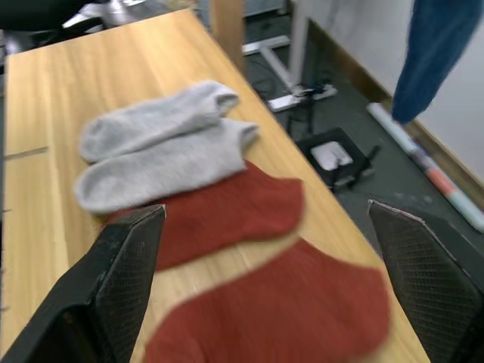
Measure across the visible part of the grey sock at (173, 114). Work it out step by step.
True size ≈ 18.5 cm
Opposite edges: (79, 146), (235, 94)
Size in pixels = √((235 - 79)² + (146 - 94)²) = 164 px
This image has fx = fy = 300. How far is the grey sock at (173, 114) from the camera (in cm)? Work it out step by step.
Distance = focal length × true size / size in pixels = 300 × 18.5 / 164 = 33.8 cm
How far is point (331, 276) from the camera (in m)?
0.25
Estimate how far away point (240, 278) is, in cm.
24.6
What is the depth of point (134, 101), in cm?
37.2
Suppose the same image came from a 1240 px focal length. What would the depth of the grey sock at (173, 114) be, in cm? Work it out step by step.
Distance = focal length × true size / size in pixels = 1240 × 18.5 / 164 = 139.9 cm
